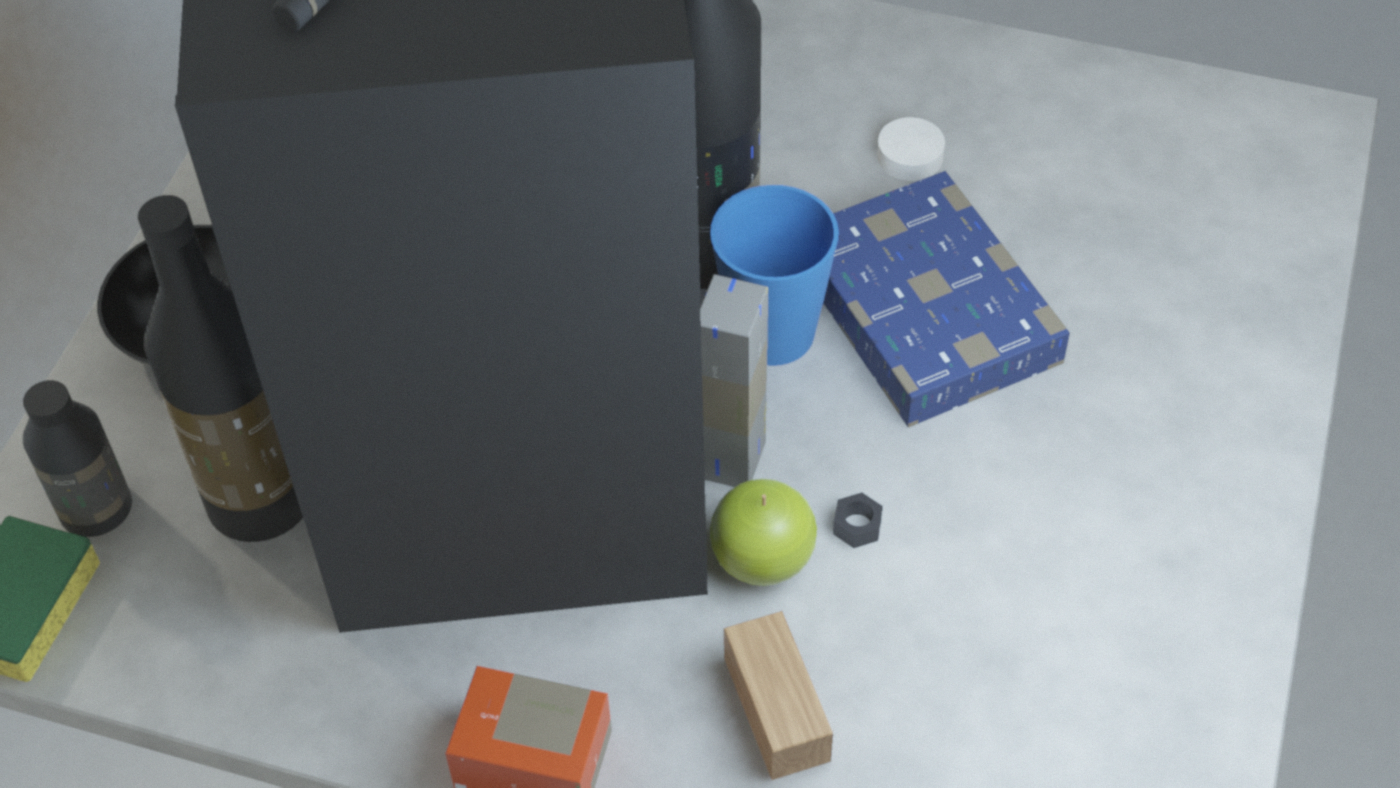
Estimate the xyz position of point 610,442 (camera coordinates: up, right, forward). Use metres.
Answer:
(-0.030, -0.055, 1.241)

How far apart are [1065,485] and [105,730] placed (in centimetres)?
68.0

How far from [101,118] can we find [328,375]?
5.864ft

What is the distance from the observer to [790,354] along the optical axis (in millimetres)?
1503

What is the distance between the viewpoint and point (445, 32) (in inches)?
39.73

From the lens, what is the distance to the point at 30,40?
2893 mm

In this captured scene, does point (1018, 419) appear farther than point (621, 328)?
Yes

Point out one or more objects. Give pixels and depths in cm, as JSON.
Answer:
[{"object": "block", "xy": [777, 695], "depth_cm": 130.2}, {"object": "box", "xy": [528, 733], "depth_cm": 127.5}]

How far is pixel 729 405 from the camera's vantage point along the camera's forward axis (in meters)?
1.37

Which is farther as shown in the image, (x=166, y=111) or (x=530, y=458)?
(x=166, y=111)

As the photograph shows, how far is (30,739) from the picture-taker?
7.308 ft

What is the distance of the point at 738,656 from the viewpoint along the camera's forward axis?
4.328ft

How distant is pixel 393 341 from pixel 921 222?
1.763 feet

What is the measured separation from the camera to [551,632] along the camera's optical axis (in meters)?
1.38

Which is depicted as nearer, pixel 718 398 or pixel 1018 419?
pixel 718 398

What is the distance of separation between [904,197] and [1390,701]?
1020 millimetres

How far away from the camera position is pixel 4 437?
2474 millimetres

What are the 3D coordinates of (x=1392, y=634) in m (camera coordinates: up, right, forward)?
(-0.269, 0.775, 2.278)
